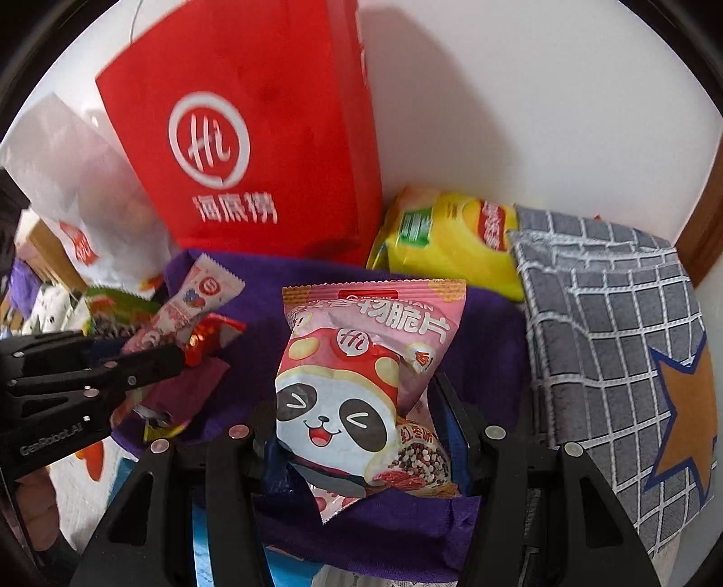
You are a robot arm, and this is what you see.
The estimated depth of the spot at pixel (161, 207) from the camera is 218 mm.
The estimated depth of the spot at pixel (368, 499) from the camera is 148 mm.
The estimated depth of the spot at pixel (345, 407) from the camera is 78 mm.
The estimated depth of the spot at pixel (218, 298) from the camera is 148 mm.
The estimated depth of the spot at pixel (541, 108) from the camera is 172 mm.
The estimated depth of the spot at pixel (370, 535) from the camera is 133 mm.
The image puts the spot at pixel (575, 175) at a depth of 214 mm.
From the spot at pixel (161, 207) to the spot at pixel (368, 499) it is 320 mm.
